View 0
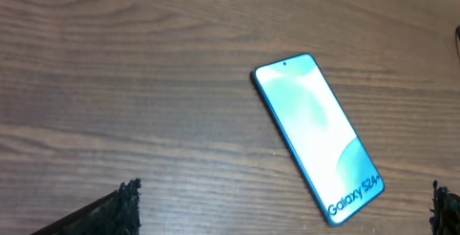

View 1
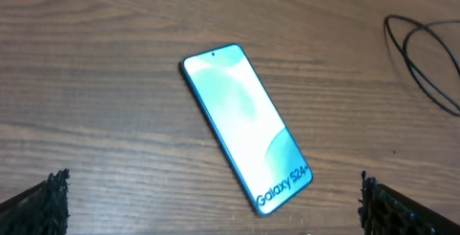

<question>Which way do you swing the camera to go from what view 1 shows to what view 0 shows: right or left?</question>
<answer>left</answer>
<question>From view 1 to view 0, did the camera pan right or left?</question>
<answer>left</answer>
